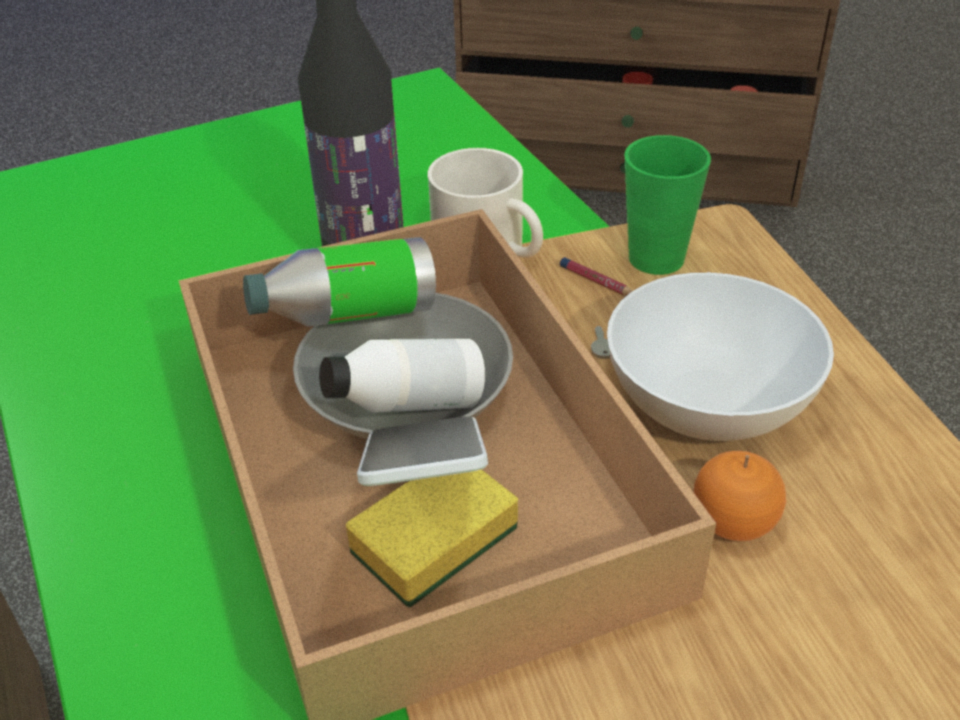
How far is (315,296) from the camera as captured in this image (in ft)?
2.55

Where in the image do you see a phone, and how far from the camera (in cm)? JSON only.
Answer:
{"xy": [422, 451], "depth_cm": 62.6}

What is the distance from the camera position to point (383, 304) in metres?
0.81

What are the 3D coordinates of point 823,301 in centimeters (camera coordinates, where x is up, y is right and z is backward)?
(5.1, 30.0, -91.7)

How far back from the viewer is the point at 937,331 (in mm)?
2137

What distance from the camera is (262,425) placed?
81.0cm

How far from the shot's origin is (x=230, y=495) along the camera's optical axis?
2.505 ft

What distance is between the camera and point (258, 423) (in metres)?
0.81

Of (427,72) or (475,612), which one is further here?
(427,72)

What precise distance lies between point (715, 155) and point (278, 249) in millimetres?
1656

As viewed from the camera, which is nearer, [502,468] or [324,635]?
[324,635]

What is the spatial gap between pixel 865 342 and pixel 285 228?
1.790 feet

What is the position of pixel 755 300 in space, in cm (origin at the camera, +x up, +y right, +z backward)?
(4.8, 22.1, -84.0)

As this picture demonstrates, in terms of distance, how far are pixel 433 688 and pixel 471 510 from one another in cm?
12.2

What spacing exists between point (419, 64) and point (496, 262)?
2.38m

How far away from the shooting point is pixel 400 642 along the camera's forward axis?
1.924 ft

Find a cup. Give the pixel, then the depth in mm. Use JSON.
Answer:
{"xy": [663, 200], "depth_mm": 890}

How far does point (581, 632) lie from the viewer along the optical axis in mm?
653
